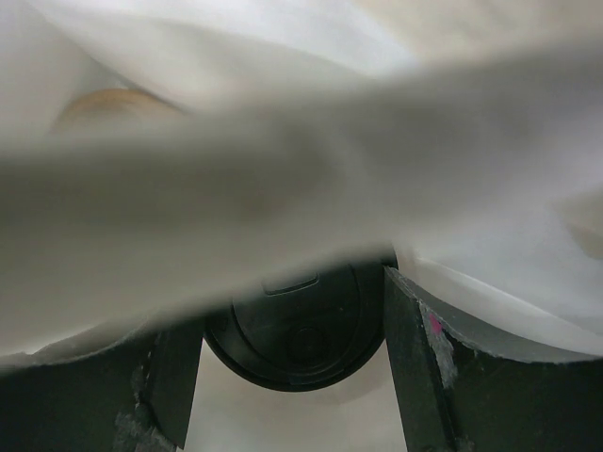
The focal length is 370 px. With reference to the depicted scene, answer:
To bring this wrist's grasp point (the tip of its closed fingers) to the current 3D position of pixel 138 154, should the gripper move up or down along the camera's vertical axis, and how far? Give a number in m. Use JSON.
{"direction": "up", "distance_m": 0.068}

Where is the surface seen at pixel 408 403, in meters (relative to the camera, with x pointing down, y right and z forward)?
(0.054, 0.033, 0.113)

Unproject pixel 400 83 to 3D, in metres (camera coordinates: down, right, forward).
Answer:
(-0.113, 0.079, 0.288)

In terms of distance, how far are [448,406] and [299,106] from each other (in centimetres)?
23.6

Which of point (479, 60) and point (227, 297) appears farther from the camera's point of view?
point (479, 60)

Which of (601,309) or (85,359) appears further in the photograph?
(601,309)

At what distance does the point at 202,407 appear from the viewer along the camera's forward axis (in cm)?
27.9

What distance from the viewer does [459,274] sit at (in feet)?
1.00

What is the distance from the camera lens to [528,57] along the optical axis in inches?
11.96

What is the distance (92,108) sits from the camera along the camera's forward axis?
0.25m

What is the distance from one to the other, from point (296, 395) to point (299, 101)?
0.751 feet

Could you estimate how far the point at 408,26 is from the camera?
28.6cm

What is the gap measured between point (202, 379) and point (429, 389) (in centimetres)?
22.5

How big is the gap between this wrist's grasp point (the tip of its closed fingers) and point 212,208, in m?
0.12

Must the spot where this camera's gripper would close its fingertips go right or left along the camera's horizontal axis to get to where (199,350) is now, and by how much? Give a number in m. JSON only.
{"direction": "left", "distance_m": 0.034}

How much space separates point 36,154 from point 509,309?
0.38 m

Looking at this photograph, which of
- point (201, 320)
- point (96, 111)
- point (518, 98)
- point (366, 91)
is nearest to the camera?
point (201, 320)

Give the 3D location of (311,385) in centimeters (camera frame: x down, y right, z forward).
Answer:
(6.3, 0.5, 14.6)

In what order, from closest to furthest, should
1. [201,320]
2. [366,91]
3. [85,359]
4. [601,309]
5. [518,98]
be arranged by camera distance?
[85,359] → [201,320] → [366,91] → [518,98] → [601,309]

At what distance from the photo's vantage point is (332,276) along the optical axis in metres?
0.14

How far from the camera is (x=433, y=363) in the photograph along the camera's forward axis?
0.09 metres

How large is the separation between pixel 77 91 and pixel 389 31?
0.23m

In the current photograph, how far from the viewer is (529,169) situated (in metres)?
0.31

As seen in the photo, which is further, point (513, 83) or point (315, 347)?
point (513, 83)

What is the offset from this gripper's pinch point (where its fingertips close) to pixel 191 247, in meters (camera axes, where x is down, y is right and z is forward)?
(-0.007, -0.070, 0.095)

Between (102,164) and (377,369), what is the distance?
0.26m

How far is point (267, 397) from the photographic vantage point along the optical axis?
28.7 centimetres
